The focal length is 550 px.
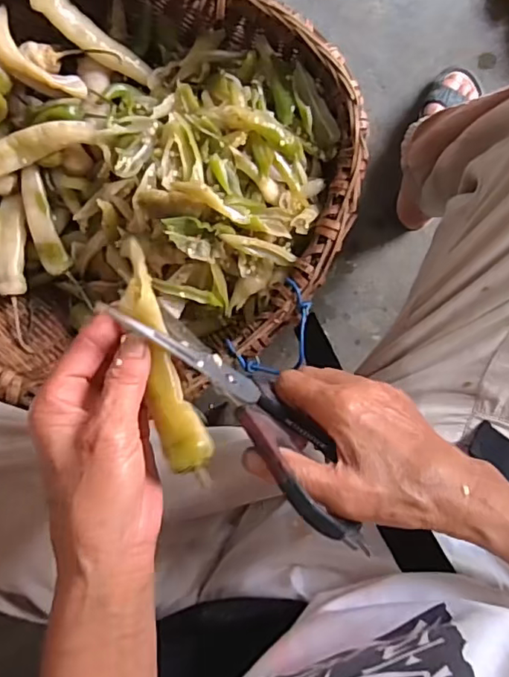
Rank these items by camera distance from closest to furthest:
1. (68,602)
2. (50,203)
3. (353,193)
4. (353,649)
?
1. (68,602)
2. (353,649)
3. (353,193)
4. (50,203)

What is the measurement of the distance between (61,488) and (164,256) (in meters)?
0.191

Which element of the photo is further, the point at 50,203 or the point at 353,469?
the point at 50,203

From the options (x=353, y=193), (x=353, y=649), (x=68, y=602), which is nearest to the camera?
(x=68, y=602)

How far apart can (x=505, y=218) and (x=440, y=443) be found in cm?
16.2

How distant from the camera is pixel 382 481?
305 mm

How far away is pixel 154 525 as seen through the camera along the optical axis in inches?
12.25

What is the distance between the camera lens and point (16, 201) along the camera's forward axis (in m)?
0.476

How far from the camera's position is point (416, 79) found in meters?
0.749

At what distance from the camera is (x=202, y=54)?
17.09 inches

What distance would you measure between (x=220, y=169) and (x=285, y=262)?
84 mm

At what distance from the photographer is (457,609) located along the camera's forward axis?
0.991 ft

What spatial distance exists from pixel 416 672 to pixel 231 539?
217 mm

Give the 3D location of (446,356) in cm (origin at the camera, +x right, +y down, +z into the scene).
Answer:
(14.4, 1.2, 40.2)

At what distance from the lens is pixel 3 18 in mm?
413

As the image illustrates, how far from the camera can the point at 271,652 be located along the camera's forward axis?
346 mm

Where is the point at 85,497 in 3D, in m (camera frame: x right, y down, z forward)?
(-0.080, 0.075, 0.280)

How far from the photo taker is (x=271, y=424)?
1.067ft

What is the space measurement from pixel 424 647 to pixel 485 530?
6.7 cm

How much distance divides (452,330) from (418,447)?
0.115 meters

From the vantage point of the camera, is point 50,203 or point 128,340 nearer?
point 128,340

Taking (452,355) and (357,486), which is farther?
(452,355)

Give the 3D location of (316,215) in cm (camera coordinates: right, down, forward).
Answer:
(4.8, -9.5, 40.6)
